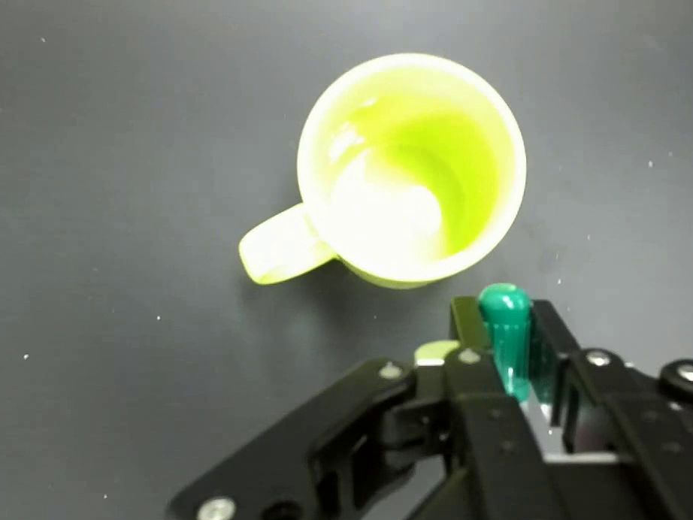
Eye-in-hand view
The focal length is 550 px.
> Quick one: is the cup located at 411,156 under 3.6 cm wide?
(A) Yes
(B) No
B
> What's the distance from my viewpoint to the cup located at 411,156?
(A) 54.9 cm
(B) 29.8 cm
B
